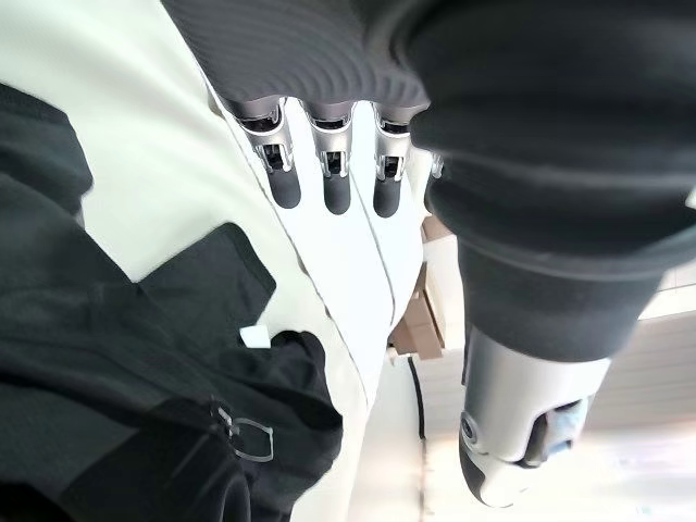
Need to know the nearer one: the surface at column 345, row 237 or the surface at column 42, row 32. The surface at column 42, row 32 is nearer.
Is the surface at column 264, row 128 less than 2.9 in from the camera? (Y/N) N
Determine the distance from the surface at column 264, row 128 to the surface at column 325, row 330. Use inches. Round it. Somewhere around 17 in.
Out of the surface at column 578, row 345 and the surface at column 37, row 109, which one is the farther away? It would be the surface at column 37, row 109.
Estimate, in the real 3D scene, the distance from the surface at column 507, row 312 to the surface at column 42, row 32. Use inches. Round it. About 14 in apart.
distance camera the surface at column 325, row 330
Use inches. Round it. Its depth is about 21 in.
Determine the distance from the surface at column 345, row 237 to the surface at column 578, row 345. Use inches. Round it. About 25 in apart.
